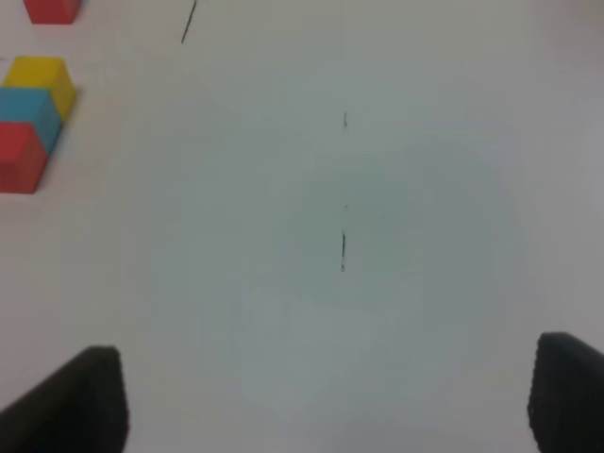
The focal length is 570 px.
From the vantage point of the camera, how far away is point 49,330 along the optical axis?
0.39 metres

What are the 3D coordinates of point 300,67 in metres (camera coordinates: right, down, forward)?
(-0.003, -0.156, 0.565)

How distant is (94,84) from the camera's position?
21.26 inches

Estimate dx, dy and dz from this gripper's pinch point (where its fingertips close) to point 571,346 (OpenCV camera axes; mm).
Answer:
(47, -8, -12)

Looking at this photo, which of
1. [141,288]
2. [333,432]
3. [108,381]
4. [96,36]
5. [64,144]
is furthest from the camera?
[96,36]

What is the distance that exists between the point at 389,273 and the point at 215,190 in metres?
0.15

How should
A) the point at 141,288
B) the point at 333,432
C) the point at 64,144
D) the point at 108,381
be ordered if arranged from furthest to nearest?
the point at 64,144
the point at 141,288
the point at 333,432
the point at 108,381

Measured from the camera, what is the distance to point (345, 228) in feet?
1.46

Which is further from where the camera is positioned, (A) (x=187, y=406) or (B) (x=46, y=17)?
(B) (x=46, y=17)

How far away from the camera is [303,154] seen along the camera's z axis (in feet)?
1.62

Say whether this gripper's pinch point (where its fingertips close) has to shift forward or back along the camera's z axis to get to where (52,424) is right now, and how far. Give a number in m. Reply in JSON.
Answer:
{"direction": "back", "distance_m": 0.031}

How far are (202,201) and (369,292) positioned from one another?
0.15m

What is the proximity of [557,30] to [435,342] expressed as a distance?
405 millimetres

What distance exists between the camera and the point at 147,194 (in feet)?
1.51

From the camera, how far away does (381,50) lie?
1.916 ft

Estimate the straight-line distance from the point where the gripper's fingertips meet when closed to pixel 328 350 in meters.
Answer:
0.27

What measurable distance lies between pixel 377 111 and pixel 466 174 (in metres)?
0.10

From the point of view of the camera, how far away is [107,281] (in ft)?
1.34

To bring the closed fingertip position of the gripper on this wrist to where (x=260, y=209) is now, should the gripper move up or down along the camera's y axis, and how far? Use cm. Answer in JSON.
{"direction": "up", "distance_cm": 4.4}

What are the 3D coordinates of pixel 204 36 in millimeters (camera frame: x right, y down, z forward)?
(-102, -195, 591)

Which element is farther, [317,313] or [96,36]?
[96,36]

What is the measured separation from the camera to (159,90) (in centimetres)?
53.9

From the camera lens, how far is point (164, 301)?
15.77 inches

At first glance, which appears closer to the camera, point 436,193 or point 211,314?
point 211,314

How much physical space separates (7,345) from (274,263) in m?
0.18

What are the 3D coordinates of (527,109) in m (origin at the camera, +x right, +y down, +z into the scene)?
(0.206, -0.108, 0.534)

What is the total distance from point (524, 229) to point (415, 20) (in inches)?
11.22
